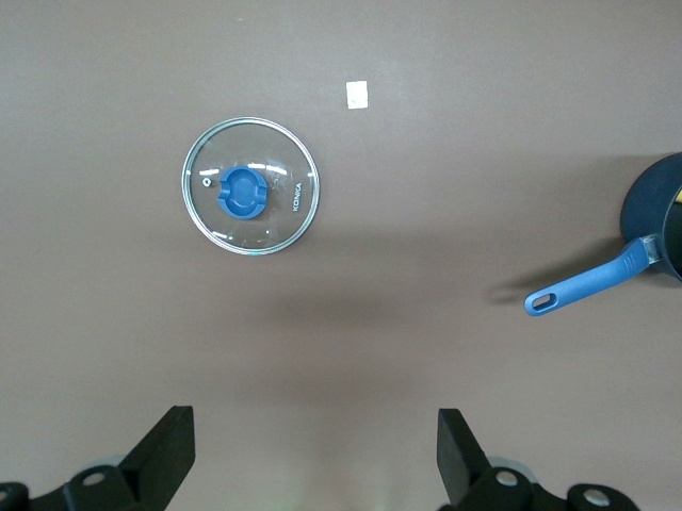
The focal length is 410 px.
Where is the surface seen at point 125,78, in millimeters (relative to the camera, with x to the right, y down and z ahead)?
(-261, -217, 488)

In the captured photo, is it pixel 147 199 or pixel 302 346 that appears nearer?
pixel 147 199

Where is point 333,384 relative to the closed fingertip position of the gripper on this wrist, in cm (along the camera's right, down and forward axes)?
(-0.6, 11.8, 43.2)

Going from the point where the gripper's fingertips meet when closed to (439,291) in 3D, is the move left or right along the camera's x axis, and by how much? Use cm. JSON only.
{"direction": "right", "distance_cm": 14.0}

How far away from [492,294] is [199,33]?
0.493 meters

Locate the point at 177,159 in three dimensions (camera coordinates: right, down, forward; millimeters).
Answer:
(-208, -126, 513)

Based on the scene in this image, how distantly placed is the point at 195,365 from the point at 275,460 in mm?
193

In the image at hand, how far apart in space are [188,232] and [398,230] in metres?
0.274

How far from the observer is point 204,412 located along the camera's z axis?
60.5 centimetres

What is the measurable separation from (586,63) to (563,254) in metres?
0.238

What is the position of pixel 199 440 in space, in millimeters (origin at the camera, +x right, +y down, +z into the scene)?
(-217, 271, 617)

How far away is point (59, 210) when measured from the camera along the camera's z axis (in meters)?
0.526

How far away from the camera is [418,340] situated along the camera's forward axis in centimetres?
58.1

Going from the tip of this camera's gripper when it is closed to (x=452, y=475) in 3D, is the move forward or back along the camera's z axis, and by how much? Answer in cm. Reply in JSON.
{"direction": "back", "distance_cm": 3.5}

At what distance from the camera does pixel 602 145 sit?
51.8cm

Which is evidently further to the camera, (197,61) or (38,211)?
(38,211)

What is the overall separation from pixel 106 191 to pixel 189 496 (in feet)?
1.571

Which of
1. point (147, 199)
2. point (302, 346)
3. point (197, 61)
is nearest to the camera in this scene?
point (197, 61)

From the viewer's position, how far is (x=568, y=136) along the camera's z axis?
515 mm

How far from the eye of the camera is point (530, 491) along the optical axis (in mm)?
99

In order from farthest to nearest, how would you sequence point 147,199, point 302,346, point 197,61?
1. point 302,346
2. point 147,199
3. point 197,61

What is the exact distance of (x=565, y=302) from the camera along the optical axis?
46.1 cm

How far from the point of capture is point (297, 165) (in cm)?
51.7

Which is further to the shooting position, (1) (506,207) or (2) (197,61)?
(1) (506,207)

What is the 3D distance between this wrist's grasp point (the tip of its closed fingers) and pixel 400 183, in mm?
404

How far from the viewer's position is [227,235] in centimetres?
53.8

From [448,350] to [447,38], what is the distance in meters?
0.404
